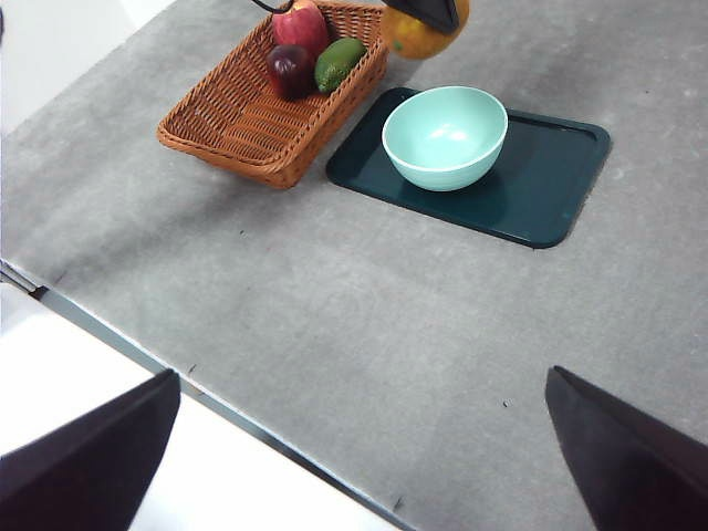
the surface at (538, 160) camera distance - 507 mm.
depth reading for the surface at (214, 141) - 619 mm.
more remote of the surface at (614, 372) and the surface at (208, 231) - The surface at (208, 231).
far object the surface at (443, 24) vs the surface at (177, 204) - The surface at (177, 204).
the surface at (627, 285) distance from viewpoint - 415 mm.
